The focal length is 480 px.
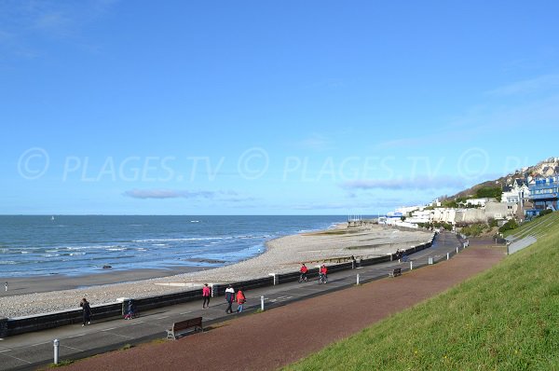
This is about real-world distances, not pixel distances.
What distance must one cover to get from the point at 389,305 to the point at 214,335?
874cm

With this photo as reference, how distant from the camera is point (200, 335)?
1731 centimetres

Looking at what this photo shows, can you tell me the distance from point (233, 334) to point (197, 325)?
54.4 inches

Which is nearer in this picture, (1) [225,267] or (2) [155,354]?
(2) [155,354]

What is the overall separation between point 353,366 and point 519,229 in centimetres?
6771

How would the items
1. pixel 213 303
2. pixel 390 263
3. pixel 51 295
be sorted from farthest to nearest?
1. pixel 390 263
2. pixel 51 295
3. pixel 213 303

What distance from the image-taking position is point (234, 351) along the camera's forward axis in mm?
14992

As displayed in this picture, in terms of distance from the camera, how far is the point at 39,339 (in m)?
16.5

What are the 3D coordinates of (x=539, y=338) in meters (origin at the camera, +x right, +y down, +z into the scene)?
(4.35, 2.56, 8.02)

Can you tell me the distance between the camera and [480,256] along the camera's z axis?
45219 millimetres

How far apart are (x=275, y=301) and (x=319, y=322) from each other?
554 cm

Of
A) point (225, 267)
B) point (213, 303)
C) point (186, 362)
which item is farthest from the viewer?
point (225, 267)

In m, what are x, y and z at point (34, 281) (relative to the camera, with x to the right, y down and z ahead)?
(-24.50, 9.57, 48.12)

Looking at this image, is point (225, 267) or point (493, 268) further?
point (225, 267)

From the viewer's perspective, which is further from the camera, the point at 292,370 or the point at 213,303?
the point at 213,303

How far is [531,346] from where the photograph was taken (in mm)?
7820

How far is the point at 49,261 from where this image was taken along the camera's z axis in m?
66.7

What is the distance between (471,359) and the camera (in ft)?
26.6

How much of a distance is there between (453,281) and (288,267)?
74.9 feet

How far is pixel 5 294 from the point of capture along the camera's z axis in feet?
131

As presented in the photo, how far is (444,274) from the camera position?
33.0 m

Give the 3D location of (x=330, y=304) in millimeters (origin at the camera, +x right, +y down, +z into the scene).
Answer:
(2413, 5645, 22828)

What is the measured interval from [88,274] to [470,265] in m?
39.3
